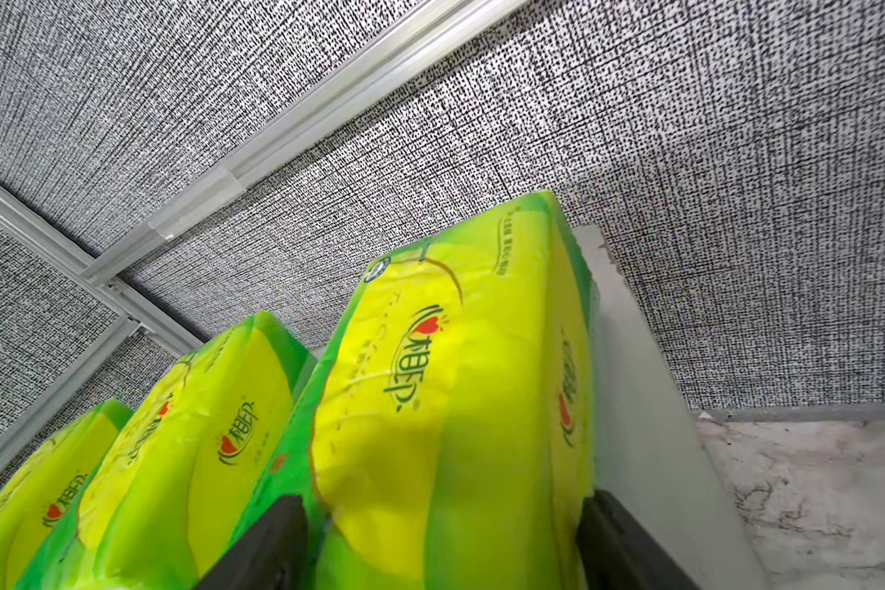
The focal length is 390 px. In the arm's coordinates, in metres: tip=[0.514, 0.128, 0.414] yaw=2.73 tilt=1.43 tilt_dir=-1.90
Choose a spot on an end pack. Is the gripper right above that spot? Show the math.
End pack: at (454, 393)
Where the gripper would land: (444, 519)
Error right in the picture ≈ 0.013 m
Error up in the picture ≈ 0.018 m
Picture right, in the arm's axes = (cos(yaw), sin(yaw)) = (cos(2.73), sin(2.73)) = (-0.916, 0.400)
Picture up, in the arm's axes = (-sin(yaw), cos(yaw)) = (-0.400, -0.916)
Move = error right * picture right + error up * picture up = 0.013 * (-0.916, 0.400) + 0.018 * (-0.400, -0.916) = (-0.019, -0.011) m
Goal = tip + move = (0.514, 0.128) + (-0.019, -0.011) = (0.495, 0.117) m
Distance to move = sqrt((-0.019)^2 + (-0.011)^2) = 0.022 m
Lined up (within 0.02 m)? 0.022 >= 0.02, so no
